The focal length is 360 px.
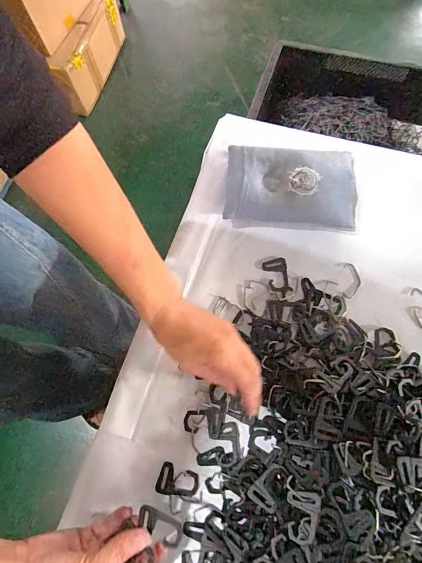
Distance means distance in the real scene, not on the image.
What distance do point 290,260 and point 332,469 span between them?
0.777 ft

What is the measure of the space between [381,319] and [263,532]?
26.1 centimetres

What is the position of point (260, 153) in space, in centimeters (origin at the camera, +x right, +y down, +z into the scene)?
(6.6, -17.1, 48.0)

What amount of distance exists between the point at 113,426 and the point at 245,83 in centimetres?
136.8

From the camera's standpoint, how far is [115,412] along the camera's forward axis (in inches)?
16.15

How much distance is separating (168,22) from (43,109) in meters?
1.68

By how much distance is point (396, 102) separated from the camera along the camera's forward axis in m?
0.69

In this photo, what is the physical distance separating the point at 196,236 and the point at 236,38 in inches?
53.43

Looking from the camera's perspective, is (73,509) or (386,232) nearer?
(73,509)

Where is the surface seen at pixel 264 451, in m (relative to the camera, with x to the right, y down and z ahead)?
(0.057, 0.181, 0.382)

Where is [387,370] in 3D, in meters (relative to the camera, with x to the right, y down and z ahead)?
(0.192, 0.097, 0.393)

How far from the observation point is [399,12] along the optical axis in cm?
146.5

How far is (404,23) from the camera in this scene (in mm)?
1498

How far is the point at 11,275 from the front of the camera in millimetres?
446

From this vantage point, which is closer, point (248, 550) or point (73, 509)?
point (248, 550)

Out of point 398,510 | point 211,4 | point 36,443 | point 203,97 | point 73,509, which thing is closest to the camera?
point 398,510

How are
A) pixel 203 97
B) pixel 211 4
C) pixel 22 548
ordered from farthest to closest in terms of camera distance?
pixel 211 4 > pixel 203 97 > pixel 22 548

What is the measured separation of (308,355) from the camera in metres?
0.41

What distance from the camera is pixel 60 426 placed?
1004 mm

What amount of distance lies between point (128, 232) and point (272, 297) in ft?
0.67

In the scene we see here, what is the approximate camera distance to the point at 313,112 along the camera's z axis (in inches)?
26.68

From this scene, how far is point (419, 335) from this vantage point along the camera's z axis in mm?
419

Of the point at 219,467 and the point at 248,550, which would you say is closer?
the point at 248,550
